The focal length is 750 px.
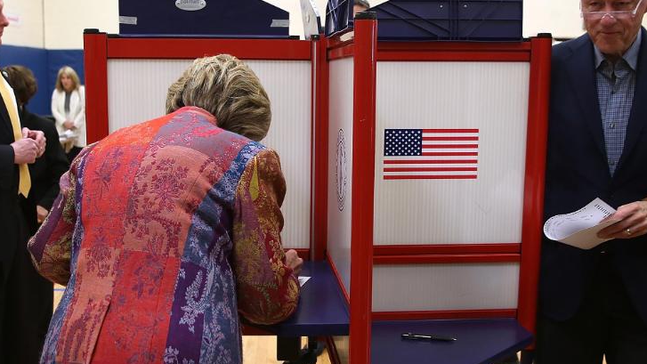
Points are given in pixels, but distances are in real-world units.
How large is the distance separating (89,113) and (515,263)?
1.25 metres

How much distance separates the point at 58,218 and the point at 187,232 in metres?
0.33

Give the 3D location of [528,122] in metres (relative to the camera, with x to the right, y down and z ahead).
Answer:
(0.54, -0.16, 2.02)

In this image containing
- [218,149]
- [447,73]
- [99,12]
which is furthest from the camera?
[99,12]

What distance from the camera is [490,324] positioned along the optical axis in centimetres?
207

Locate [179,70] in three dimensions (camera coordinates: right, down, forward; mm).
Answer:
(-409, -315, 2105)

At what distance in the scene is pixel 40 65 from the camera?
10717 millimetres

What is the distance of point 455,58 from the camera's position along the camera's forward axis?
1.99m

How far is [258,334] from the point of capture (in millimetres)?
1737

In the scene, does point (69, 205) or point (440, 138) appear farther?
point (440, 138)

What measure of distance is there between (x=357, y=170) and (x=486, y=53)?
2.20 ft

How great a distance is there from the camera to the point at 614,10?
1747mm

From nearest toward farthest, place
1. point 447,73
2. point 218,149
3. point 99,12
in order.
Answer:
point 218,149, point 447,73, point 99,12

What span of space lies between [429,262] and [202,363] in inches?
35.6

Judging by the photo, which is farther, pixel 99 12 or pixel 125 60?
pixel 99 12

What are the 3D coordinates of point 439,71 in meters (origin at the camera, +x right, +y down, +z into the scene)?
(0.30, -0.29, 2.00)

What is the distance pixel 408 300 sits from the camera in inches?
82.7

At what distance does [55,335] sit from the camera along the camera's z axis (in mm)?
1375

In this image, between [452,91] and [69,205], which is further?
[452,91]

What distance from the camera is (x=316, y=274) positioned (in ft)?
6.81

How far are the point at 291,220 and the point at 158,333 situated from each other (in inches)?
37.9

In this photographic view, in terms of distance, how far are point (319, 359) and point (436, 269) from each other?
186 cm

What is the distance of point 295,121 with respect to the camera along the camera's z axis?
2.20 meters
